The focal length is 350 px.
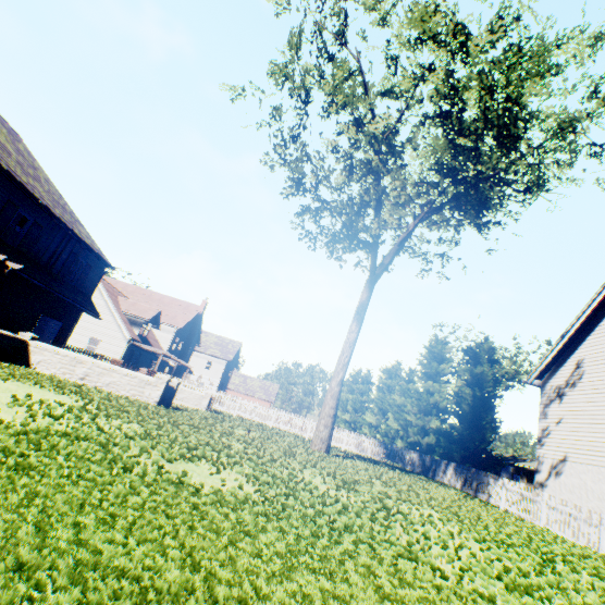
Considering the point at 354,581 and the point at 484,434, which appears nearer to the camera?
the point at 354,581

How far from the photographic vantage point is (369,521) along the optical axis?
567 centimetres

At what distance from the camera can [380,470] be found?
1437cm

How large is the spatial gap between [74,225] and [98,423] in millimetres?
18065

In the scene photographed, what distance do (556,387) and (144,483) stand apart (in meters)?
17.5

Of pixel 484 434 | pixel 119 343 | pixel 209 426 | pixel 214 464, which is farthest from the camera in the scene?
pixel 119 343

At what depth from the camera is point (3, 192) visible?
50.4 ft

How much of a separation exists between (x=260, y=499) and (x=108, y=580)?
2792 mm

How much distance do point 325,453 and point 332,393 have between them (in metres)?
2.44

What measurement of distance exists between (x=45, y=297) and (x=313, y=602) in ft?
72.1

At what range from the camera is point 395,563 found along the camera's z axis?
4267mm

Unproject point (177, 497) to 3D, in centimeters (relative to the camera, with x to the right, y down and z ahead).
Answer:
(-150, 237, 427)

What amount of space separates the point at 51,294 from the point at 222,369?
135 feet

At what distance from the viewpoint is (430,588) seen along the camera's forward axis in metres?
3.83

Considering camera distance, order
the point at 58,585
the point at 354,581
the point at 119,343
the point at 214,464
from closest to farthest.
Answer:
the point at 58,585 → the point at 354,581 → the point at 214,464 → the point at 119,343

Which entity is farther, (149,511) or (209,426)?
(209,426)

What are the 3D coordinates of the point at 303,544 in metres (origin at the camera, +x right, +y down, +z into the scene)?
(0.01, 2.83, 4.09)

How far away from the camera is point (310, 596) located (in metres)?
3.11

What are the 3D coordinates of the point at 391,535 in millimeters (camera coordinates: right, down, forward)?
(1291, 3383, 5030)

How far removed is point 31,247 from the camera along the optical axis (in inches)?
694

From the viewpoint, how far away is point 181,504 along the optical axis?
416 centimetres

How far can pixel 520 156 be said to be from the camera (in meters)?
16.6

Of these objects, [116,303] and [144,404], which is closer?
[144,404]
